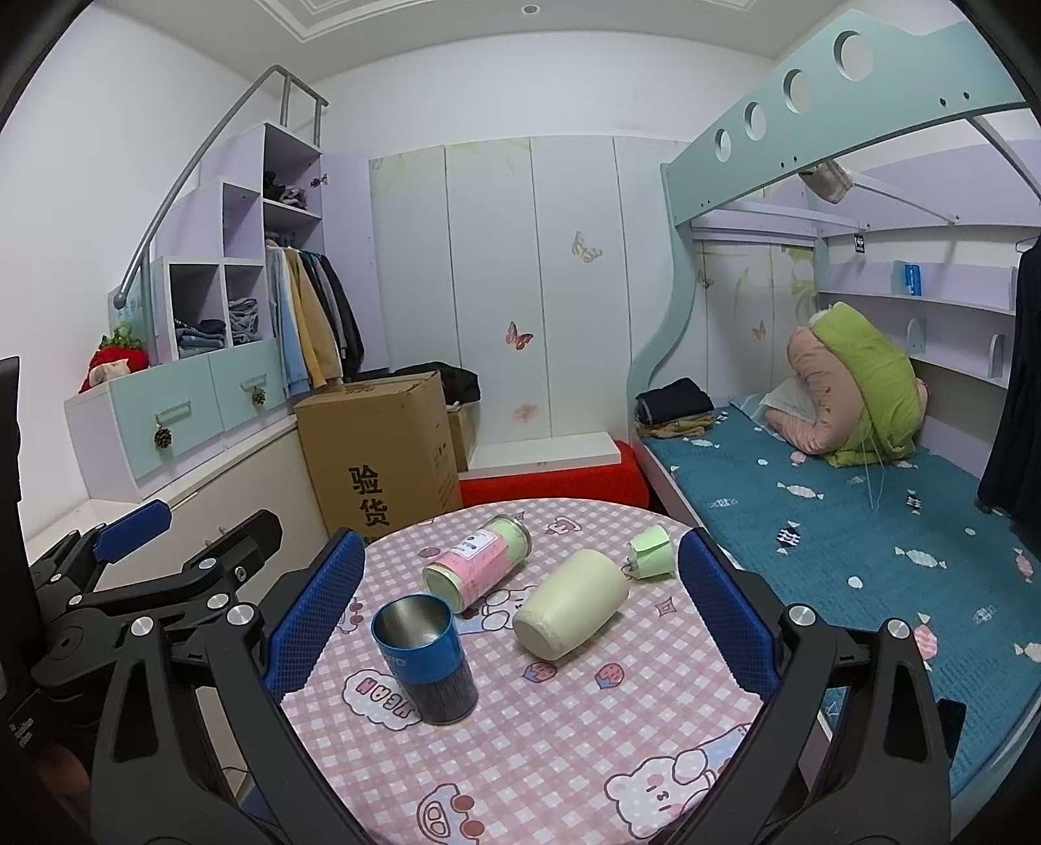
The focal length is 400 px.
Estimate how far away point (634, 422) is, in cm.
179.9
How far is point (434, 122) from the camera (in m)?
1.512
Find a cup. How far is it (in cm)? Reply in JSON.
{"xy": [414, 632], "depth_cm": 28.8}
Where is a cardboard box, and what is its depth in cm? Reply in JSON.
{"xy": [460, 415], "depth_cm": 164.5}
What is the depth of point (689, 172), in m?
1.276
